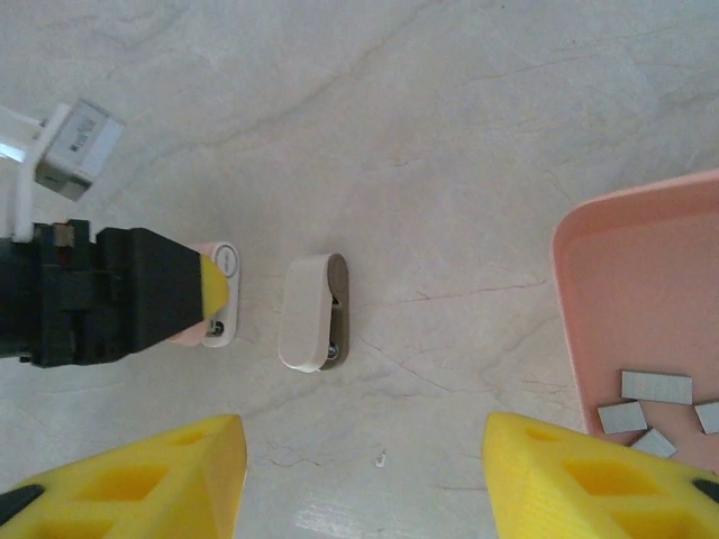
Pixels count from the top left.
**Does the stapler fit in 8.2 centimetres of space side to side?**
Yes

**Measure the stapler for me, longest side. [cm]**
6.4

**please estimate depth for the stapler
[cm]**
24.0

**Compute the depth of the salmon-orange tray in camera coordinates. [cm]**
20.8

